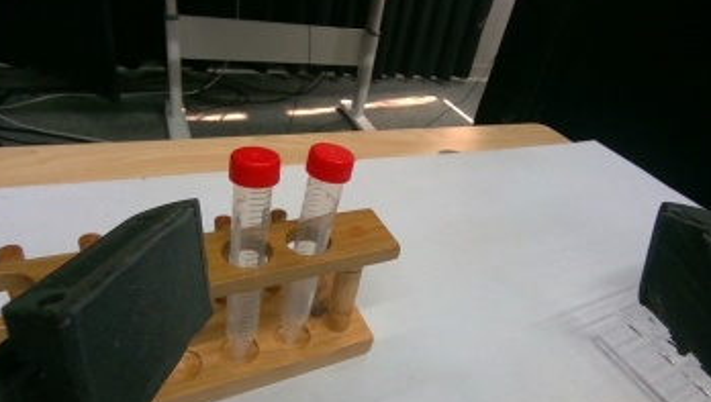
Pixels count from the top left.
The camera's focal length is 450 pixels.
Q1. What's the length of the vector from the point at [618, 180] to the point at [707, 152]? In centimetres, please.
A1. 75.2 cm.

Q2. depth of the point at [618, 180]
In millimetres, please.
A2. 541 mm.

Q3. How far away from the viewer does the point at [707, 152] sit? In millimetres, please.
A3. 1047 mm.

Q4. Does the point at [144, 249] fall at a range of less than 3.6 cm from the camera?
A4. Nope.

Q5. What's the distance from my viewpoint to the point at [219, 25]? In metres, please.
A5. 1.560 m.

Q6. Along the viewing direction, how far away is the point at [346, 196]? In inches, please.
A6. 16.1 in.

